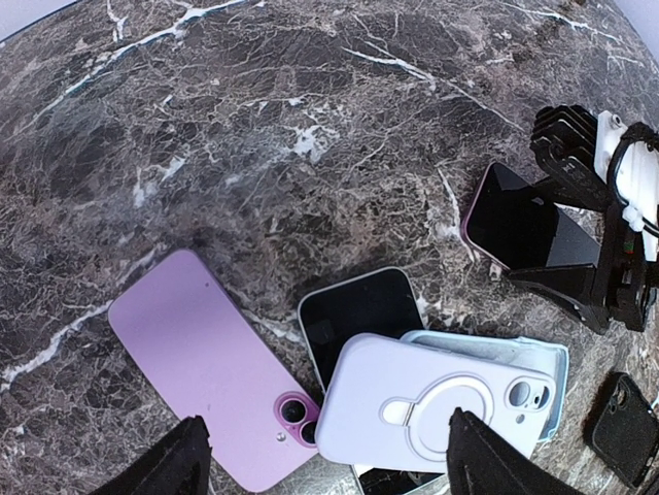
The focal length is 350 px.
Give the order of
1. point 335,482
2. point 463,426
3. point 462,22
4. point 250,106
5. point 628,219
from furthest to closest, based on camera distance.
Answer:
point 462,22, point 250,106, point 335,482, point 628,219, point 463,426

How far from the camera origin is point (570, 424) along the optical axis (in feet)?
0.72

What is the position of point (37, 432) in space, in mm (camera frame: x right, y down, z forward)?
(-193, 125, 164)

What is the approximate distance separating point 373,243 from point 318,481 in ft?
0.51

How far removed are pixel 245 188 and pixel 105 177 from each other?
9.9cm

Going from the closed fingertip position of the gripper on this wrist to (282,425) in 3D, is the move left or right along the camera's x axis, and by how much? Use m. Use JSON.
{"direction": "left", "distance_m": 0.025}

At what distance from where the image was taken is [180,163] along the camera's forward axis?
0.21m

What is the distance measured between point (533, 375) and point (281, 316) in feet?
0.53

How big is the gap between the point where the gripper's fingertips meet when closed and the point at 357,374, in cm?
8.4

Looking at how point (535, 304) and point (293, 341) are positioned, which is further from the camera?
point (535, 304)

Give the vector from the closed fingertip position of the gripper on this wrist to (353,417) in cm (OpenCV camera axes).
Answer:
(1.5, 3.5, 8.0)

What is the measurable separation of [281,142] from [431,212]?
0.367 ft

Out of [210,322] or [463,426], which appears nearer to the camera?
[463,426]

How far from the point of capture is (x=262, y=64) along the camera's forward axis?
238mm

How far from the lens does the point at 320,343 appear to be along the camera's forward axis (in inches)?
7.72

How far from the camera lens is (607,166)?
12.1 cm

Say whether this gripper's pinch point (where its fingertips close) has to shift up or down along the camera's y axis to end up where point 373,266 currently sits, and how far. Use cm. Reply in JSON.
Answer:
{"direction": "up", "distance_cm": 4.3}

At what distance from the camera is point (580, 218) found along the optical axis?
0.844 ft

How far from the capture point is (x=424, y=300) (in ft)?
0.72

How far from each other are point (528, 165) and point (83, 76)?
0.37m

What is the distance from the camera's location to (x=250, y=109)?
0.23m

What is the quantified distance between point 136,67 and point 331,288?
0.22 metres

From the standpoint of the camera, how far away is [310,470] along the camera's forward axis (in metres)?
0.19

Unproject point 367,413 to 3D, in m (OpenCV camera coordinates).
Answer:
(0.024, 0.087, 0.173)

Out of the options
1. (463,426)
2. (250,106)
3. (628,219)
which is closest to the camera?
(463,426)

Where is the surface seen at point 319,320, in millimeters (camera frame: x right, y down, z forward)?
(-1, 40, 198)

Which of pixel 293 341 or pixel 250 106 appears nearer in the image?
pixel 293 341
